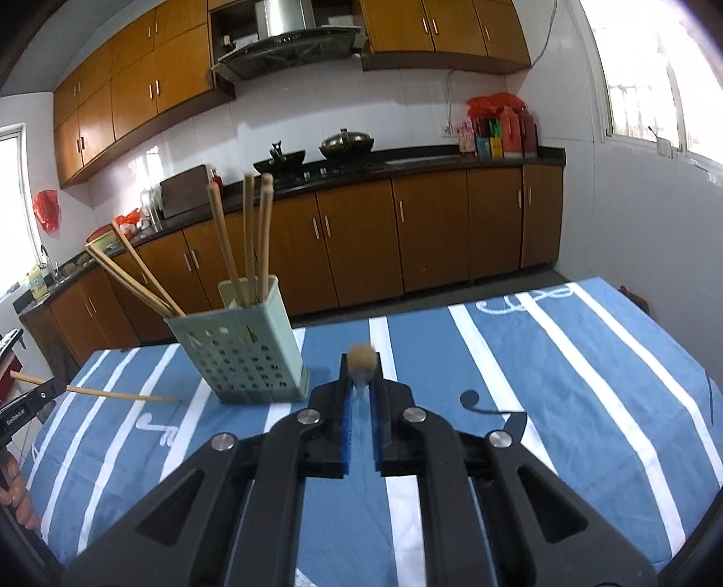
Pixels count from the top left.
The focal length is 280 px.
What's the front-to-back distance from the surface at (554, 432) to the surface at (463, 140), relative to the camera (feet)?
5 feet
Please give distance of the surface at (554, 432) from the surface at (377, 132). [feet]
6 feet
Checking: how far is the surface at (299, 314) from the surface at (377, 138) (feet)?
4 feet
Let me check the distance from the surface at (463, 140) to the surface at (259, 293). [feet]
6 feet
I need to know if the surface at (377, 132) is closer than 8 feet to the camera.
yes
